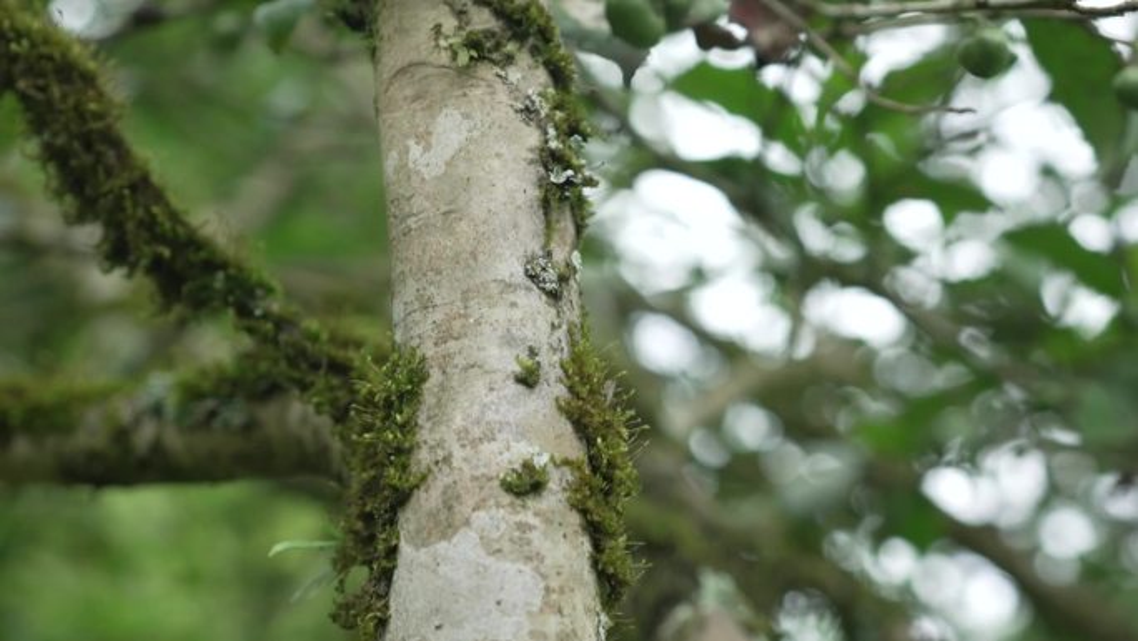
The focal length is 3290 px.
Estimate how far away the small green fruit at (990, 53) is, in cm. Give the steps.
Edges: (961, 66), (1009, 41)
Real span ≈ 3.5 cm
Apparent span = √((1009 - 961)² + (66 - 41)²) = 54 px
Distance = focal length · real span / apparent span = 3290 · 3.5 / 54 = 213.2 cm
